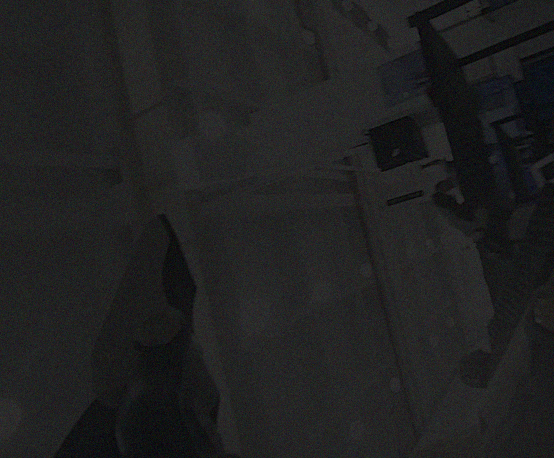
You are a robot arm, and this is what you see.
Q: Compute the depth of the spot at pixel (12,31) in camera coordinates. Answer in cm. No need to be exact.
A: 379 cm
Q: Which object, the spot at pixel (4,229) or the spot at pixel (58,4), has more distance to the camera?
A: The spot at pixel (58,4)
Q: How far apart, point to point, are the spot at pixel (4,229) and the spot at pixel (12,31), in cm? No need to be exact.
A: 166 cm
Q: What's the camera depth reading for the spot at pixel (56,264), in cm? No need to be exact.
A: 361 cm
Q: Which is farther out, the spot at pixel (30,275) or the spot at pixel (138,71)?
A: The spot at pixel (138,71)
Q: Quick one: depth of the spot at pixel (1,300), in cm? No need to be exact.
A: 334 cm
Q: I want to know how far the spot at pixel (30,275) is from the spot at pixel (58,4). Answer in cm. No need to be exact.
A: 238 cm
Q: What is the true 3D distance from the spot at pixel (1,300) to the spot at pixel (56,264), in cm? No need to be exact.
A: 41 cm
